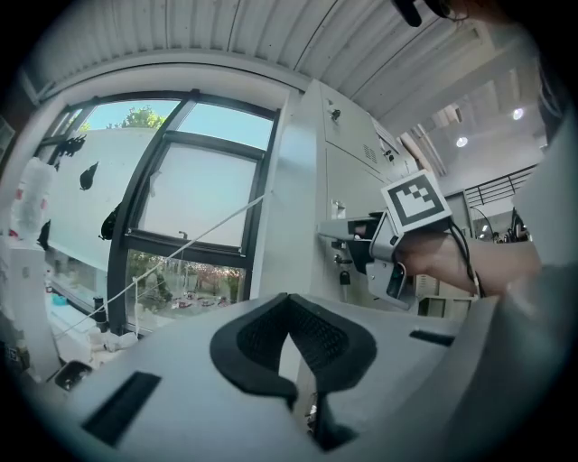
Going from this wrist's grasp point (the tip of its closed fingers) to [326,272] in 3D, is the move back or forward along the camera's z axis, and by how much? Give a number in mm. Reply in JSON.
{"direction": "forward", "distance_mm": 146}

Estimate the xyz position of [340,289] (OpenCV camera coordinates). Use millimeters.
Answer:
(111, 129, 263)

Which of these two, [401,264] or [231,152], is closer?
[401,264]

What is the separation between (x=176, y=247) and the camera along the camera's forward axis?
0.713 metres

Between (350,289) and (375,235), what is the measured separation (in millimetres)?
185

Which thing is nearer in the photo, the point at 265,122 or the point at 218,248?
the point at 218,248

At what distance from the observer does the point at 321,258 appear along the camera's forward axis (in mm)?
256

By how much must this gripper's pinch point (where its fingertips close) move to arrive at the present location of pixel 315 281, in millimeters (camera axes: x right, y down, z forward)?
(43, 46, 133)

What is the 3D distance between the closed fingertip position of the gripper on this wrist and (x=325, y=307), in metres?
0.033

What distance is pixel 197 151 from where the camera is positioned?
0.910 meters

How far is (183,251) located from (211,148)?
84.3cm

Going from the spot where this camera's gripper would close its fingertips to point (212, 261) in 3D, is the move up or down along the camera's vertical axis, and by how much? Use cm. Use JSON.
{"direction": "down", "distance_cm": 15.7}

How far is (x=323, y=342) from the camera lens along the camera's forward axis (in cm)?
6.5

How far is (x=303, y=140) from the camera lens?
0.398m

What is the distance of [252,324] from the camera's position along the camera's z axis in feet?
0.212

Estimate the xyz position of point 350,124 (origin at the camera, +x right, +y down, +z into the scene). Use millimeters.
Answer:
(236, -392, 418)

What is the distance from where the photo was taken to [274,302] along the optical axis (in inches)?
3.54

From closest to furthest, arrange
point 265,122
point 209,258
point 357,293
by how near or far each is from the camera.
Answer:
point 357,293 → point 209,258 → point 265,122

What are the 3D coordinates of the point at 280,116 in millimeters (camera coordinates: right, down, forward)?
(-79, -1108, 1132)

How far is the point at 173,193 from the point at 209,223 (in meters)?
0.359

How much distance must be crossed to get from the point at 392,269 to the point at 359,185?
0.283 meters

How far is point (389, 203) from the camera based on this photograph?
0.135 m

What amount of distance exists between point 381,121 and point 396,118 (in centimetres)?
22.5

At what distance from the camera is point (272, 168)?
93.3cm

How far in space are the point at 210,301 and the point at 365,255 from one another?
39.26 inches

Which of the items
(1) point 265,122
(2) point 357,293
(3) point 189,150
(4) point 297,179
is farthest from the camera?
(1) point 265,122

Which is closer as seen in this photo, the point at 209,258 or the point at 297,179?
the point at 297,179
